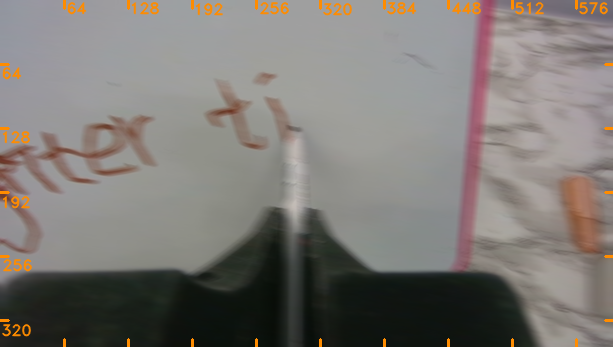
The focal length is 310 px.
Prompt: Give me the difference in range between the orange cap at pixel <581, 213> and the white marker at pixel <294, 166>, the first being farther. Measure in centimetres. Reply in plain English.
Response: About 18.2 centimeters.

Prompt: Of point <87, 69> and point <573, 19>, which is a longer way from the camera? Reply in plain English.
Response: The farther one is point <573, 19>.

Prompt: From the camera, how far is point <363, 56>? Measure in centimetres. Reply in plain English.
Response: Somewhere near 18.1 centimeters.

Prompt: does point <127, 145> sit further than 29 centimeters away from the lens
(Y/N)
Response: N.

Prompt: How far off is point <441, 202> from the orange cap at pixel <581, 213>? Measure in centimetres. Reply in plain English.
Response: Best guess: 21.4 centimeters.

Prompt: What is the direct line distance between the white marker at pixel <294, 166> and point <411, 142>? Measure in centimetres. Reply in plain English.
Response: Straight line: 9.9 centimeters.

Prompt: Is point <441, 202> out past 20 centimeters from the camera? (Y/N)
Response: Y.

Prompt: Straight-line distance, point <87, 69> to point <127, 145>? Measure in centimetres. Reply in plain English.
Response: Looks like 4.4 centimeters.

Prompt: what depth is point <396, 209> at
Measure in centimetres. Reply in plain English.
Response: Estimated at 24.2 centimeters.

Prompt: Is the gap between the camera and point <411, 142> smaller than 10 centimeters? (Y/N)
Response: N.

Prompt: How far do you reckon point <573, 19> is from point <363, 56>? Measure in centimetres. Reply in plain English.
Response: They're about 47.6 centimeters apart.

